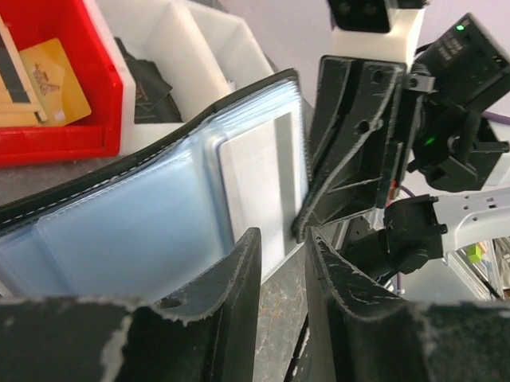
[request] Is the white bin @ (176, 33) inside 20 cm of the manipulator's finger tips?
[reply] no
